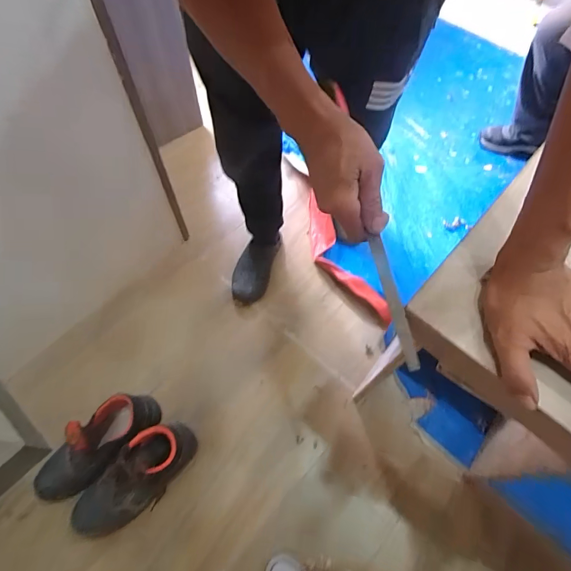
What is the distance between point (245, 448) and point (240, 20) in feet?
2.639

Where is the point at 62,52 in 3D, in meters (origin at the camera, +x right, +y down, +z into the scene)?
(-0.361, -0.378, 0.605)

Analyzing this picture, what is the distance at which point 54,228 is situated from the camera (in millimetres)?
801

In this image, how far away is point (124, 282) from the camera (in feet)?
3.485

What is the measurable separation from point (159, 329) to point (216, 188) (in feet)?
1.740

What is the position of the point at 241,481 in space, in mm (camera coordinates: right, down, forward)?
(-97, 429, 817)

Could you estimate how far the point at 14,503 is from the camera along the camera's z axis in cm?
79.2

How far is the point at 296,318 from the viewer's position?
1.040m

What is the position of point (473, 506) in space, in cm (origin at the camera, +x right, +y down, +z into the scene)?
(40.8, 47.9, 81.0)

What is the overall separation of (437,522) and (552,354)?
663 millimetres

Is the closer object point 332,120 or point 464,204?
point 332,120

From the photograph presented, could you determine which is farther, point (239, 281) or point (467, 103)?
point (467, 103)

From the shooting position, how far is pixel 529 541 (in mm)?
799

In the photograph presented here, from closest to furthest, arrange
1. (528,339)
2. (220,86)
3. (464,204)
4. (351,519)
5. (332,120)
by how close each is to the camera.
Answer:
(528,339)
(332,120)
(220,86)
(351,519)
(464,204)

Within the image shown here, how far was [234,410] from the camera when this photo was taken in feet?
2.940

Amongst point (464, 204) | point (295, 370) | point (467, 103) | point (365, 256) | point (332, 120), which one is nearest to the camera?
point (332, 120)

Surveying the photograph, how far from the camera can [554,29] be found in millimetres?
1039

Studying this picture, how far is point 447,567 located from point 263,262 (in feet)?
2.631

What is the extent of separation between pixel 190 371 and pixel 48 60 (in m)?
0.681

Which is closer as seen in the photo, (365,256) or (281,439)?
(281,439)

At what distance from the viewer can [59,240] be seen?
817 millimetres

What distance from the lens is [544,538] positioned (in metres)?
0.804

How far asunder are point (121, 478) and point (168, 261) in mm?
635
